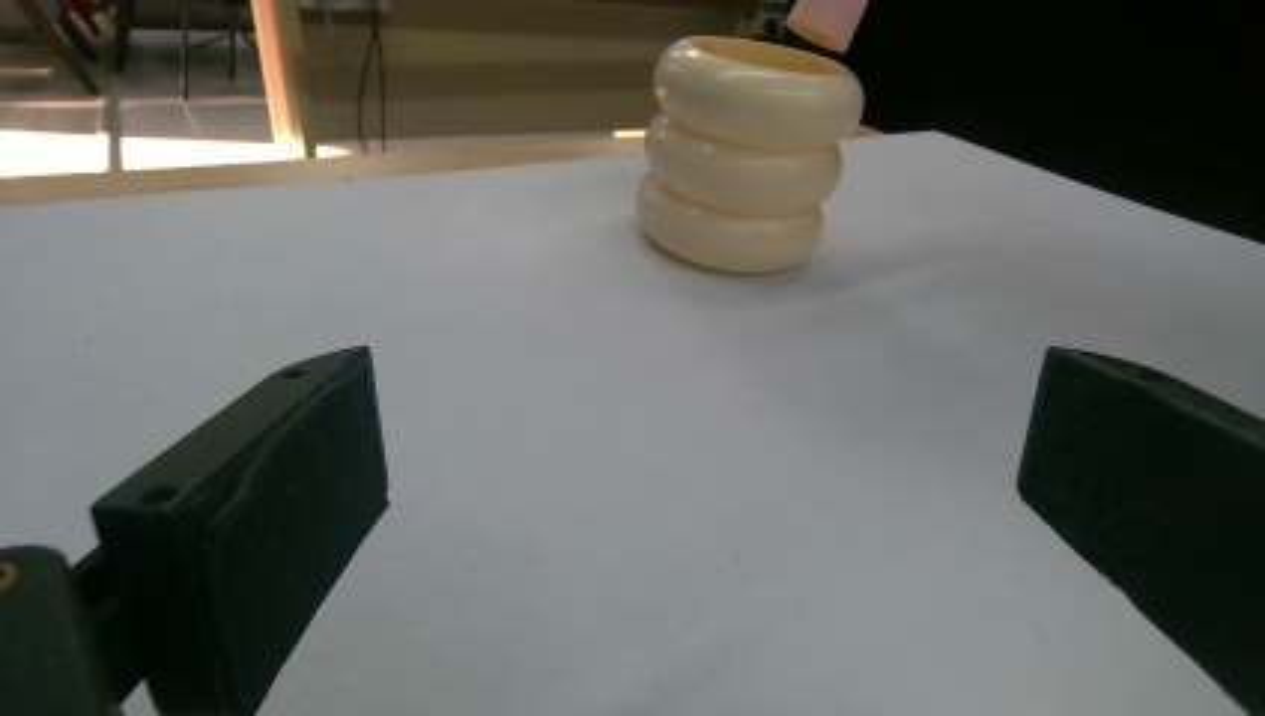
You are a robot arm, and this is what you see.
The breadth of the holder is about 96 millimeters.
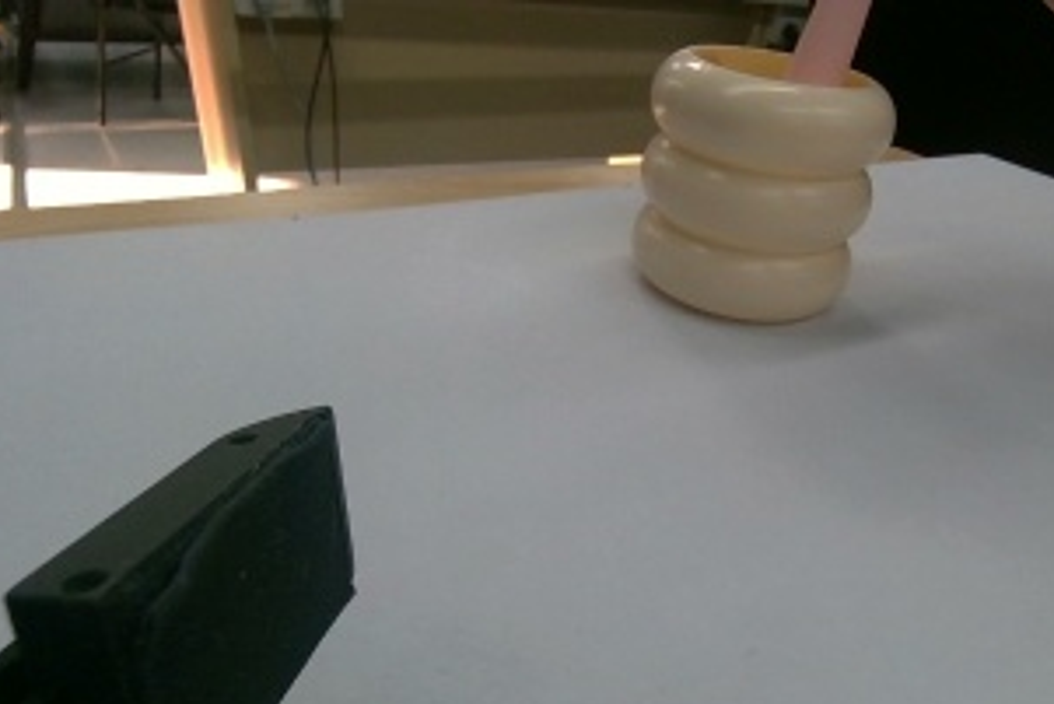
The breadth of the cup is about 98 millimeters.
